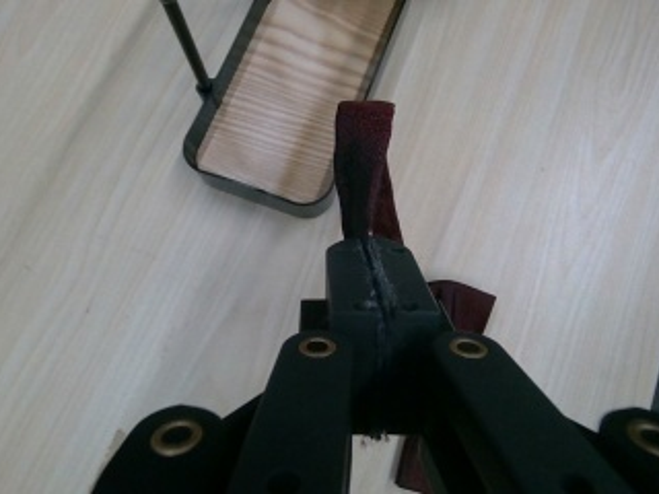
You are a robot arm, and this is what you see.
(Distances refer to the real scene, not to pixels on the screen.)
1. What's the as-the-crow-flies distance from the point at [620, 305] to the point at [577, 379]? Use a full sentence.
The real-world distance between the point at [620, 305] and the point at [577, 379] is approximately 5.5 centimetres.
2. What's the depth to the point at [620, 305]? Tell me briefly.
The depth at the point at [620, 305] is 28.0 centimetres.
3. Which sits in front relative to the camera, the point at [311, 406] or the point at [577, 379]? Use a full sentence.
The point at [311, 406] and the point at [577, 379] differ in depth, and the closer of them is the point at [311, 406].
